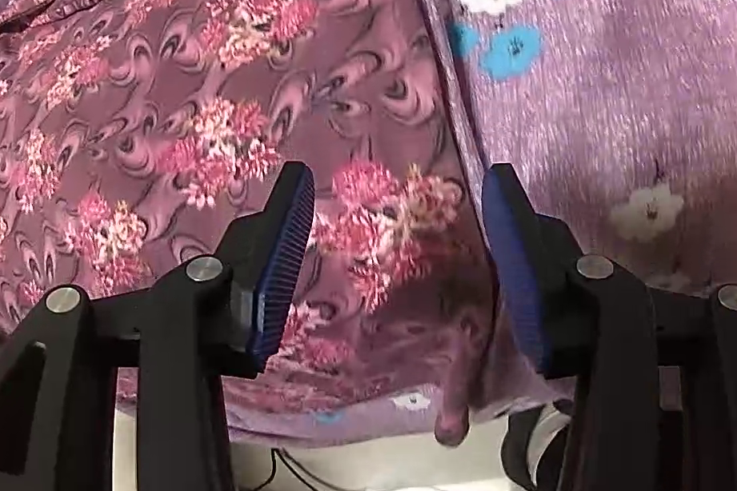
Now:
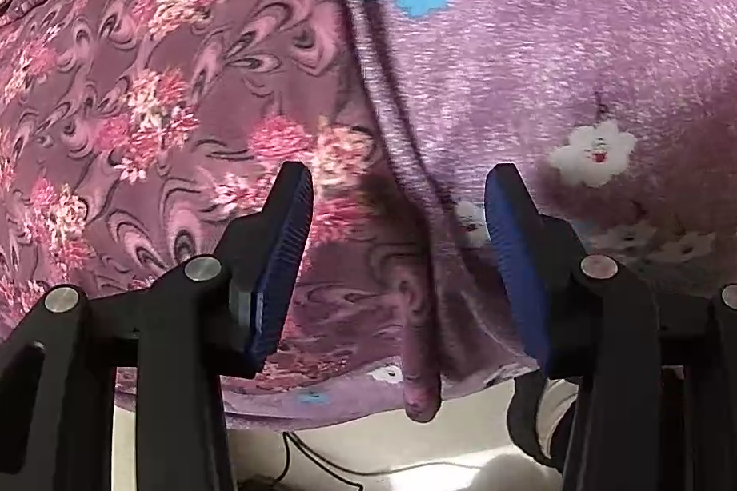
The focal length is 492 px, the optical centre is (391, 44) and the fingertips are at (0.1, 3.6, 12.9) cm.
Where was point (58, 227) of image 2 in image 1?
[109, 243]
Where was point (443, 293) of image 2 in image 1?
[499, 329]
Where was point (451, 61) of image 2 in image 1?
[533, 124]
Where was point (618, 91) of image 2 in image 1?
[674, 160]
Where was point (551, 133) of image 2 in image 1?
[615, 193]
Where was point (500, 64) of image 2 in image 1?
[577, 130]
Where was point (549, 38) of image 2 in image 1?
[620, 110]
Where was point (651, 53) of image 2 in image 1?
[703, 129]
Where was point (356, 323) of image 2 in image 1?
[408, 351]
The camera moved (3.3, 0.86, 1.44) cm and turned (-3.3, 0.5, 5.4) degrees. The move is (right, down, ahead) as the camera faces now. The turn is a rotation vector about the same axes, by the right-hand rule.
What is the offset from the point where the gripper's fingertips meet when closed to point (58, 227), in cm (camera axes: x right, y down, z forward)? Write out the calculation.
In image 1: (109, 243)
Lens distortion: too large to triangulate
Depth ≈ 19.1 cm
Right of the camera ≈ -16.6 cm
Down from the camera ≈ 9.1 cm
From the fingertips = (right, down, depth) − fingertips = (-16.6, 9.1, 19.1) − (0.1, 3.6, 12.9) = (-16.7, 5.5, 6.2) cm
Between the fingers? no
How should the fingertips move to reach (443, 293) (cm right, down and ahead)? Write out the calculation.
In image 1: (499, 329)
Lens distortion: too large to triangulate
Depth ≈ 16.0 cm
Right of the camera ≈ 1.9 cm
Down from the camera ≈ 9.0 cm
From the fingertips = (right, down, depth) − fingertips = (1.9, 9.0, 16.0) − (0.1, 3.6, 12.9) = (1.8, 5.4, 3.1) cm
Between the fingers? no
